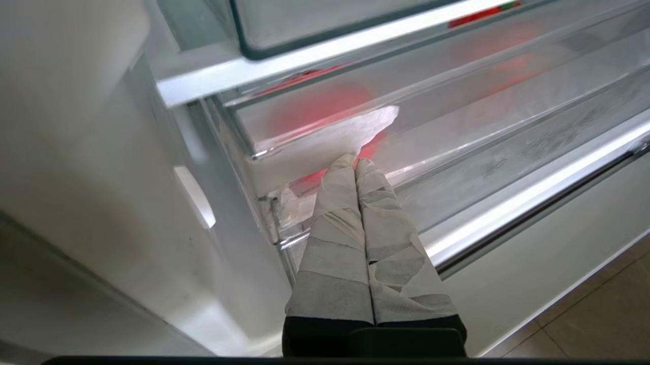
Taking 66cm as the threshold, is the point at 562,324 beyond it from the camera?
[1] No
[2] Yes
2
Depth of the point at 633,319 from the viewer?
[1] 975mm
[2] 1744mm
1
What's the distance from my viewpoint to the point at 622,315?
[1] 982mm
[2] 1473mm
1
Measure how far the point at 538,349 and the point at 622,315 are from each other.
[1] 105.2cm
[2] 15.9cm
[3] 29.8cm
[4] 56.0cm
3
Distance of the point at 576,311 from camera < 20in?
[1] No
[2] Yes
1
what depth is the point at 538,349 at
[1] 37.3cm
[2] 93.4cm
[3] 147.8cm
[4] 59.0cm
2
